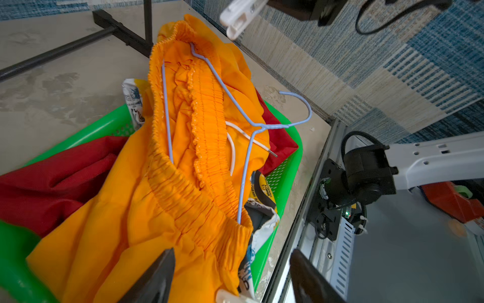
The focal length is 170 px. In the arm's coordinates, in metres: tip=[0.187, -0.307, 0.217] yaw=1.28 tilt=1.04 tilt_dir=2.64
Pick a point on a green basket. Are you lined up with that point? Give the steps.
Green basket: pixel (115, 124)
Spot straight below the gripper: (207, 247)
Offset right in the image ~ -0.129 m
Offset up in the image ~ 0.140 m
Image right, in the arm's axes = (cos(yaw), sin(yaw)) = (cos(1.28), sin(1.28)) = (0.287, 0.958)
Image up, in the arm's axes = (-sin(yaw), cos(yaw)) = (-0.958, 0.287)
Move = offset right * image right + offset up * image up = -0.129 * (0.287, 0.958) + 0.140 * (-0.958, 0.287) = (-0.171, -0.083) m
New position = tip + move = (0.187, -0.307) + (-0.171, -0.083) = (0.016, -0.390) m
Length of the move = sqrt((-0.171)**2 + (-0.083)**2) = 0.190 m
Lined up (within 0.02 m)? 0.190 >= 0.02, so no
